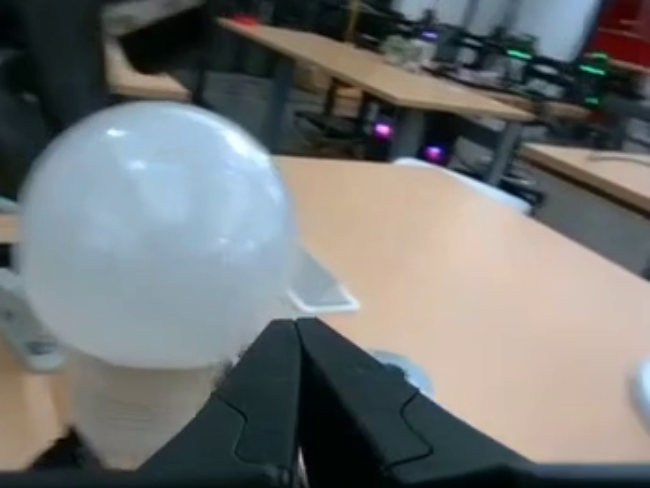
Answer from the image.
Identify whichever of the spot at (282, 67) and the spot at (386, 222) lies farther from the camera.
A. the spot at (386, 222) B. the spot at (282, 67)
B. the spot at (282, 67)
Identify whichever of the spot at (455, 298) and the spot at (354, 144) lies farther from the camera.
A. the spot at (354, 144) B. the spot at (455, 298)
A. the spot at (354, 144)
Identify whichever of the spot at (559, 17) and the spot at (503, 84) lies farther from the camera.
A. the spot at (559, 17) B. the spot at (503, 84)
A. the spot at (559, 17)
